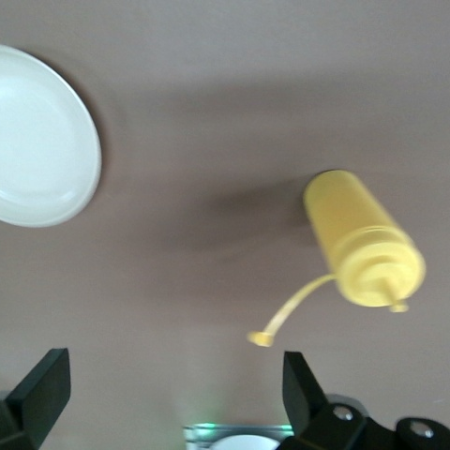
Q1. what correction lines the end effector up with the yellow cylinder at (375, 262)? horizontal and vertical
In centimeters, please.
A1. 13.8 centimeters to the right and 2.2 centimeters up

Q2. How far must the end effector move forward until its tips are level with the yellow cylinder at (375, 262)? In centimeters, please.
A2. 10.4 centimeters

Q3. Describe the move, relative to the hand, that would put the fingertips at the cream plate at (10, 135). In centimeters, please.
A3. 20.9 centimeters to the left, 13.4 centimeters up and 27.0 centimeters forward

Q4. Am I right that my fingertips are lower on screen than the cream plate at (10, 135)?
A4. yes

